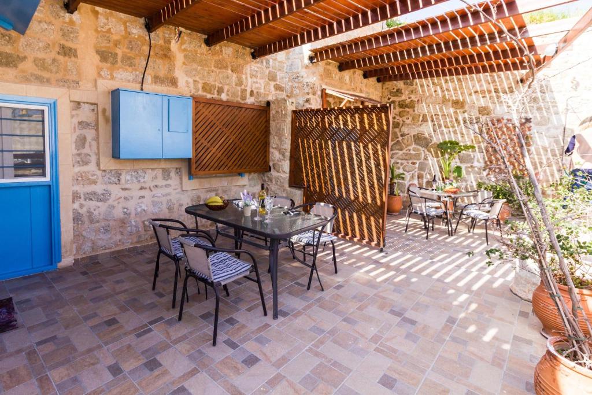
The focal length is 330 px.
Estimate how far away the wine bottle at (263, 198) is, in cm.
411.3
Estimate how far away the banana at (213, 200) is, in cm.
401.2
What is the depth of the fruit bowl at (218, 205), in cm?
396.7
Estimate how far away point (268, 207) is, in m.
3.54
